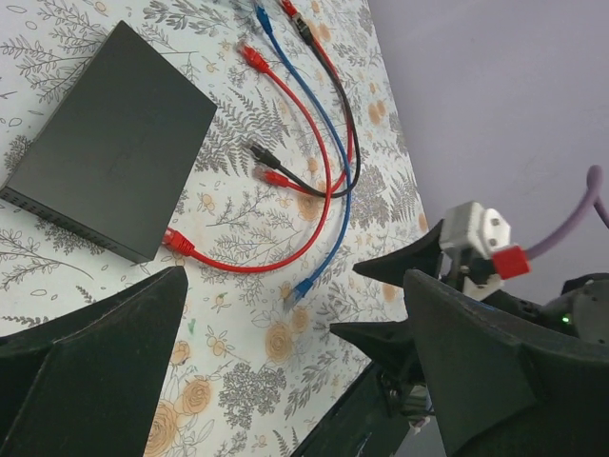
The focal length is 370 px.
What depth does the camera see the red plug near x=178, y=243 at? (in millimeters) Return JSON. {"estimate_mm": 300}
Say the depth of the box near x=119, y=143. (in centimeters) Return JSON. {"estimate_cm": 26.5}
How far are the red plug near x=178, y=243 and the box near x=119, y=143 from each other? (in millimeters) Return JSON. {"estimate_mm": 86}
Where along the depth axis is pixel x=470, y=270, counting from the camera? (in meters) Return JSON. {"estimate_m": 0.257}
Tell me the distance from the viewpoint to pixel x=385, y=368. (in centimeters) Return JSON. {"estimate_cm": 34.8}
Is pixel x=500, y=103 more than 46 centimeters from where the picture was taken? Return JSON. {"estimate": true}
